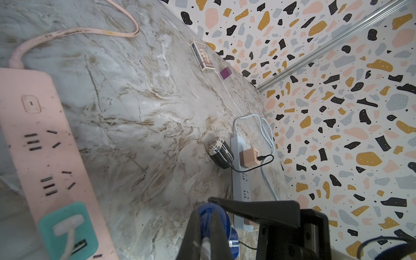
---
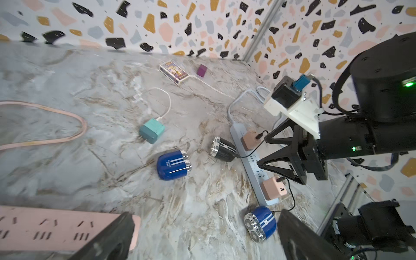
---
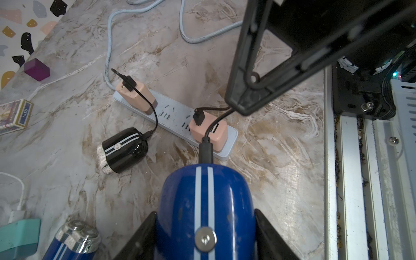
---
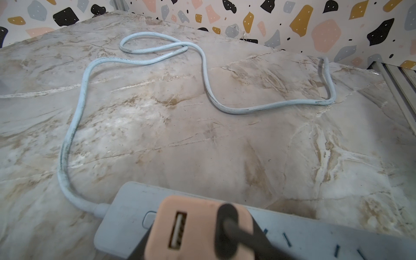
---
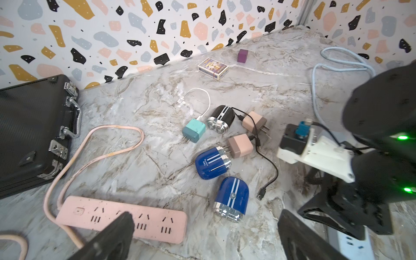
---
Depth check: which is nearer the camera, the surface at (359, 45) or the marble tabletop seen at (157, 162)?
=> marble tabletop seen at (157, 162)
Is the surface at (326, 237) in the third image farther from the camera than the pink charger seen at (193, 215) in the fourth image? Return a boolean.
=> true
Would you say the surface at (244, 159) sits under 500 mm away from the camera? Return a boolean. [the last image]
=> true
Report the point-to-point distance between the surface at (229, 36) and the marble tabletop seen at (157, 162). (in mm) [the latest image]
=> 553
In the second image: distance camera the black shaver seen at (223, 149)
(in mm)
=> 373
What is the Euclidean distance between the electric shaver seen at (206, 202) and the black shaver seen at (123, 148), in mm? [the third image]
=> 186
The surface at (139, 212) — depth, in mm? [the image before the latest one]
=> 103
